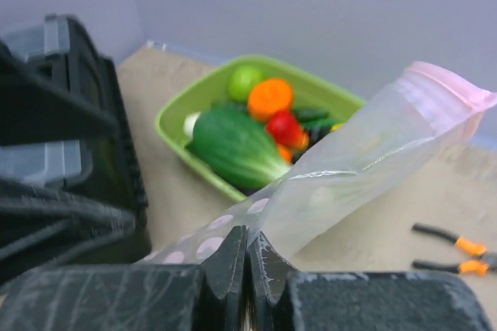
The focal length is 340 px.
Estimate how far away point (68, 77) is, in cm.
46.2
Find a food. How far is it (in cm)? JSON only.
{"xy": [272, 96], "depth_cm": 59.3}
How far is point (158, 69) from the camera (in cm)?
80.7
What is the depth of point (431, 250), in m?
0.48
